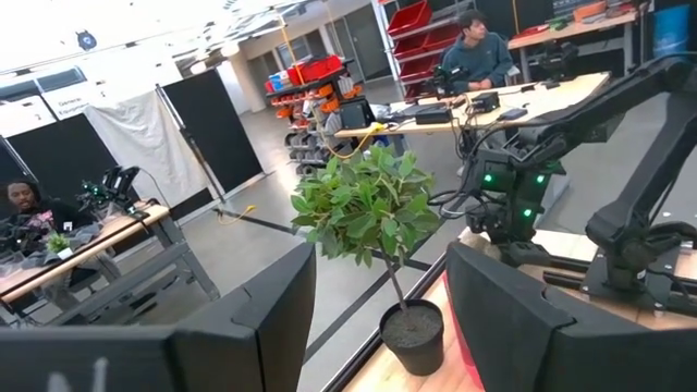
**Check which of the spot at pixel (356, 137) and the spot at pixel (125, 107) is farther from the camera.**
spot at pixel (125, 107)

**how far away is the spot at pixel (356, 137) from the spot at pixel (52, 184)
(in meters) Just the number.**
3.10

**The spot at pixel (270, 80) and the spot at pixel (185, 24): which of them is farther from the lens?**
spot at pixel (185, 24)

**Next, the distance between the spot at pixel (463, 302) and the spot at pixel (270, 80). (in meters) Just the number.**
3.79

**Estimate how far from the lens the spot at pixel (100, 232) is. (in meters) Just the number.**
2.49

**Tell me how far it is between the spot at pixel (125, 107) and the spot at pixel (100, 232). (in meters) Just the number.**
2.16

